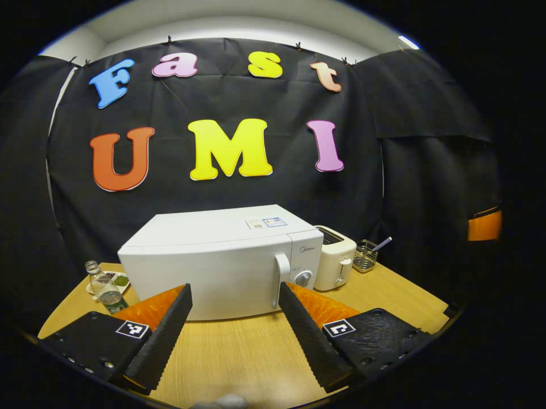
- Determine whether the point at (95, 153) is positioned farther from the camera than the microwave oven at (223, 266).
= Yes.
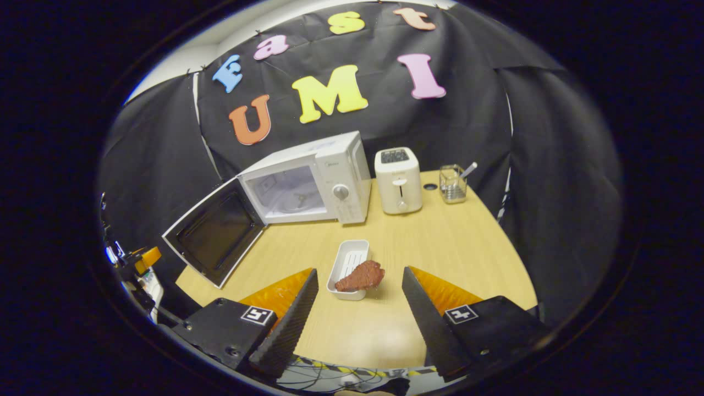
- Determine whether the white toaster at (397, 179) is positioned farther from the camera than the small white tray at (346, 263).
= Yes.
